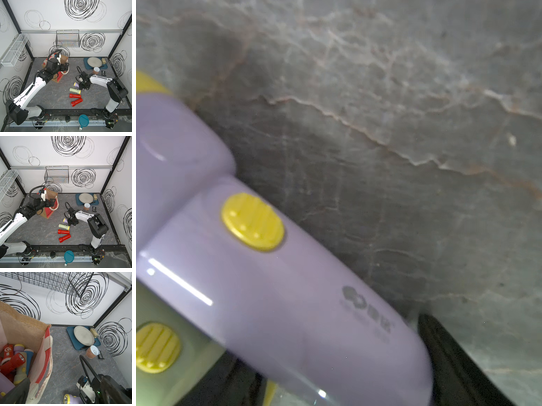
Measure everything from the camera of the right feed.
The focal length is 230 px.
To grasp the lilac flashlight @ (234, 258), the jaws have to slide left.
